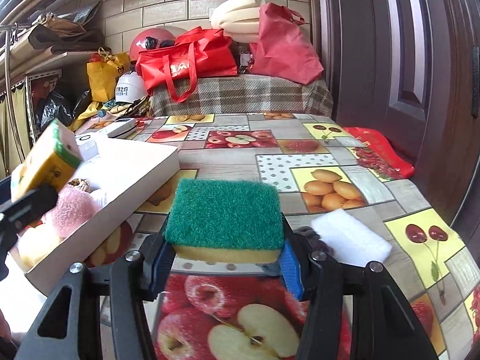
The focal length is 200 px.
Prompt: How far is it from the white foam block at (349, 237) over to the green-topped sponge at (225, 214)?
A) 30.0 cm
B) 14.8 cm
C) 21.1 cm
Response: B) 14.8 cm

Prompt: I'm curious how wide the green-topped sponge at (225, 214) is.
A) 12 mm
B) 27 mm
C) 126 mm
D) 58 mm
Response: D) 58 mm

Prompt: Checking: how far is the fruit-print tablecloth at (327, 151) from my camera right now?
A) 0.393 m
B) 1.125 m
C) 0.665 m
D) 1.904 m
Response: A) 0.393 m

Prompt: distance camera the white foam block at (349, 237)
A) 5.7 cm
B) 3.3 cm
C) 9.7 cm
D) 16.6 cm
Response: D) 16.6 cm

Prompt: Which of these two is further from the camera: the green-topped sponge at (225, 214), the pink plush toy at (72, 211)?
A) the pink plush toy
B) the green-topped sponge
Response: A) the pink plush toy

